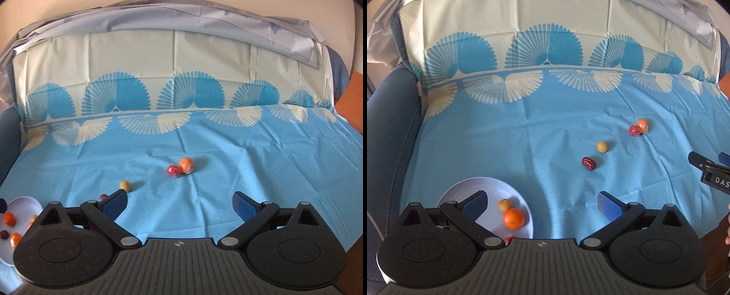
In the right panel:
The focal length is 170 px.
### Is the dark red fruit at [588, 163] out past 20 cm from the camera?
yes

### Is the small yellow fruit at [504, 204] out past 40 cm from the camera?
no

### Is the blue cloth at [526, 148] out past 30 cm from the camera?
yes

